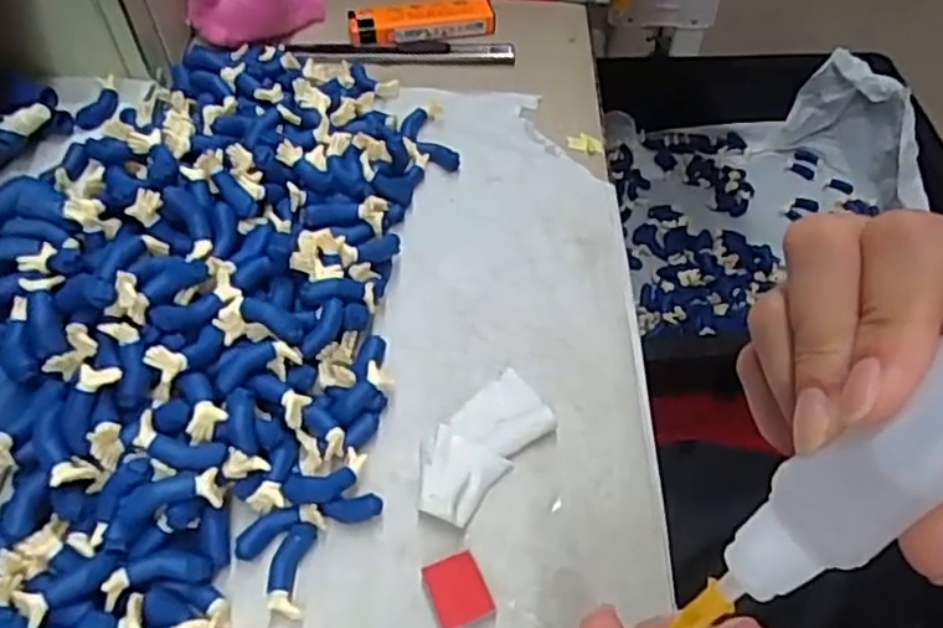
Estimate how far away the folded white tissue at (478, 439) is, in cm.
28.6
